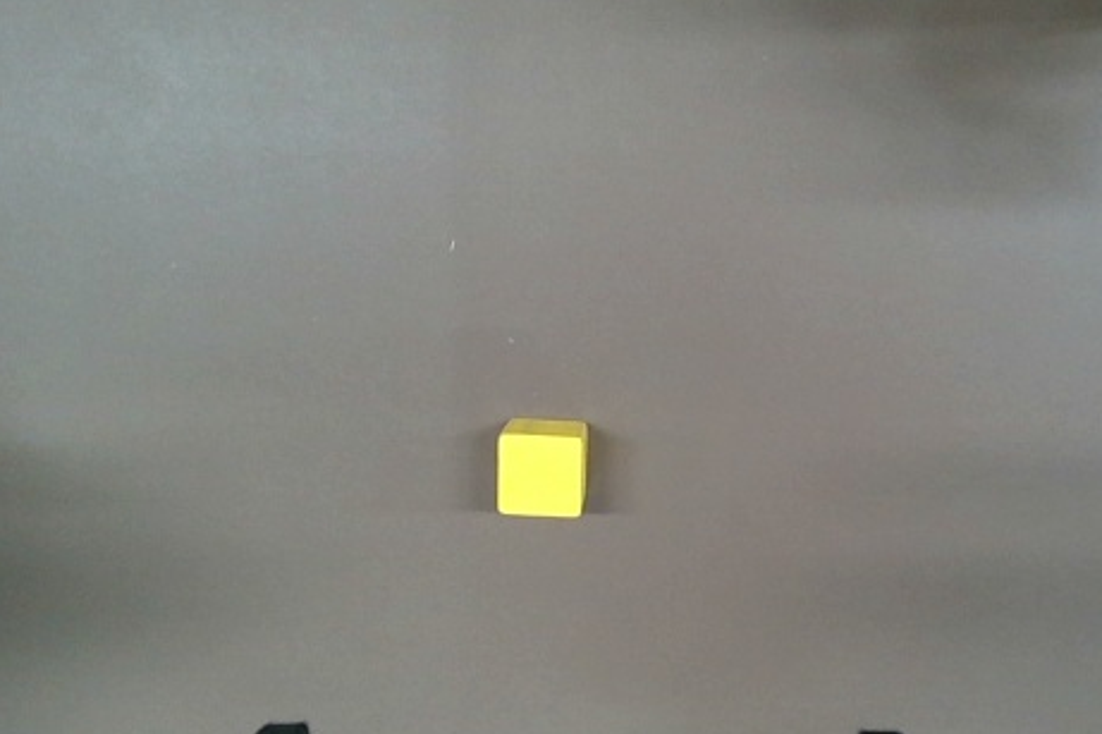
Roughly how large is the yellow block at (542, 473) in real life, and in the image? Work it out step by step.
Real span ~ 5.9 cm
Edge pixels: (542, 419), (542, 517)
Span in the image = 517 - 419 = 98 px
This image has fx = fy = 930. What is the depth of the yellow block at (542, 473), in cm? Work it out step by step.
Depth = focal length * real span / span in the image = 930 * 5.9 / 98 = 56.0 cm
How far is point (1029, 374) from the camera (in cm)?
58.2
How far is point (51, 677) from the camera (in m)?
0.618
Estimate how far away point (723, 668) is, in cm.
61.9
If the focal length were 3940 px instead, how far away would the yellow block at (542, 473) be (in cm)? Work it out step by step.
Depth = focal length * real span / span in the image = 3940 * 5.9 / 98 = 237.2 cm
